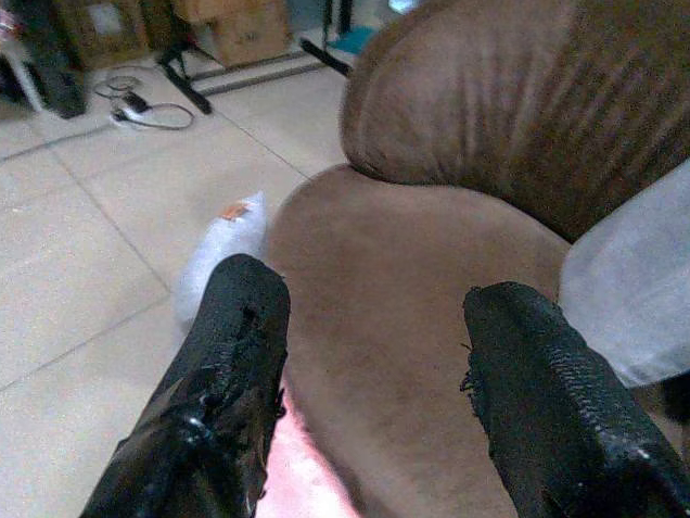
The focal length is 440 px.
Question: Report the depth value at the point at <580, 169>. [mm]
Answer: Depth: 672 millimetres.

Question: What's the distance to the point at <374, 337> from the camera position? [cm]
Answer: 54.6 centimetres from the camera.

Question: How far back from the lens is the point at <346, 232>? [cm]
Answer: It's roughly 66.1 centimetres from the lens.

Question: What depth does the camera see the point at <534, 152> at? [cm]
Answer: Close to 70.8 centimetres.

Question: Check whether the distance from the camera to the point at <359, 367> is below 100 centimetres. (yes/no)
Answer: Yes.

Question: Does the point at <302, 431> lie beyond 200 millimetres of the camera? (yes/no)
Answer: Yes.

